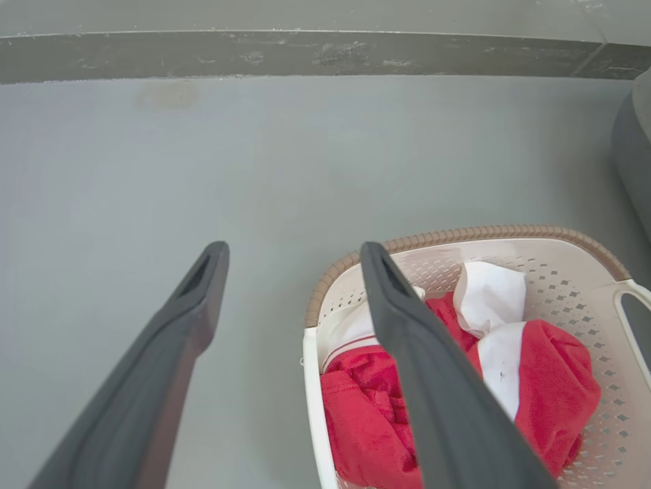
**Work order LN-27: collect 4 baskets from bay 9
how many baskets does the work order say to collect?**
4 baskets

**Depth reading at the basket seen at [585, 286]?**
Around 32.7 cm

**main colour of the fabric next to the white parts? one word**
Red

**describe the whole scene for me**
Two dark gripper fingers reach in over a plain grey surface. At the lower right is a pale perforated basket with a brown braided-look rim, holding red and white clothing. A darker ledge or strip runs along the top, and part of a rounded grey object shows at the right edge.

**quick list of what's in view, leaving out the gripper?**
laundry basket, clothes, grey surface, rounded grey object

